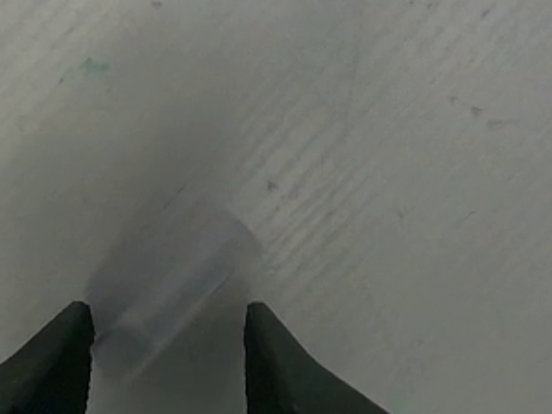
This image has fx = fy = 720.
Between the spot at <264, 353> and the spot at <421, 10>, the one that comes first in depth is the spot at <264, 353>.
The spot at <421, 10> and the spot at <21, 246> are 4 in apart.
distance from the spot at <264, 353> to the spot at <104, 409> is roughly 2 in
From where the picture was taken, the spot at <508, 357> is about 7 in away.
The distance separating the spot at <508, 357> and the spot at <292, 304> is roughly 2 in.
In this image, the depth of the spot at <292, 304> is roughly 6 in.
